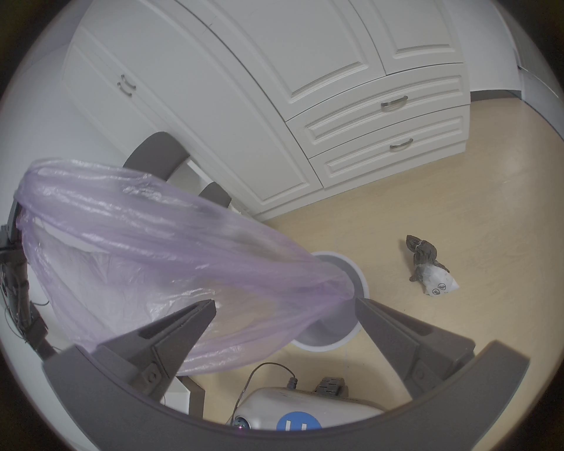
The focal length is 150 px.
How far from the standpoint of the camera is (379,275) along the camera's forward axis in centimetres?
45.7

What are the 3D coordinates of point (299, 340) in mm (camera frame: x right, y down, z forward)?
(38, 250, 284)

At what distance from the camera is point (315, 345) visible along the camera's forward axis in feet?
0.846

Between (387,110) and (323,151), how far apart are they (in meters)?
0.296

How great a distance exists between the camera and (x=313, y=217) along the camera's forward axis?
2.571 ft

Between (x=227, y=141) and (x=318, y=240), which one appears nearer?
(x=227, y=141)

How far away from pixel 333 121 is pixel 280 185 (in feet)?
1.253

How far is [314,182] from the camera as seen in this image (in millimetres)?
715

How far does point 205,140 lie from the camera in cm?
56.2

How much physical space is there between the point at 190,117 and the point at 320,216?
0.741m

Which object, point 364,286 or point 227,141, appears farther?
point 227,141

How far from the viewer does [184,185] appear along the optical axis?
75.9cm

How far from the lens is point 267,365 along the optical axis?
47.2 cm

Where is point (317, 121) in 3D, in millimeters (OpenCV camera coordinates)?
(127, -380, 485)

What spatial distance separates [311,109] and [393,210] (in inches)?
19.89

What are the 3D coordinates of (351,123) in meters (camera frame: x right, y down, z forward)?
(0.256, -0.379, 0.468)

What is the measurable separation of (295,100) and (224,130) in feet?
0.972

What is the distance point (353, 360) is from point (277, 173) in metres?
0.782

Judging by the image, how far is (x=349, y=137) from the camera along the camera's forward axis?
0.516 metres

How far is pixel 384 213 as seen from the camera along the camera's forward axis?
566 mm

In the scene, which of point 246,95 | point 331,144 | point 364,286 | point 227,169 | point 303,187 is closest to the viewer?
point 364,286

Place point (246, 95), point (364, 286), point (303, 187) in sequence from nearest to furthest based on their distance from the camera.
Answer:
point (364, 286)
point (246, 95)
point (303, 187)

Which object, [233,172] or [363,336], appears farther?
[233,172]
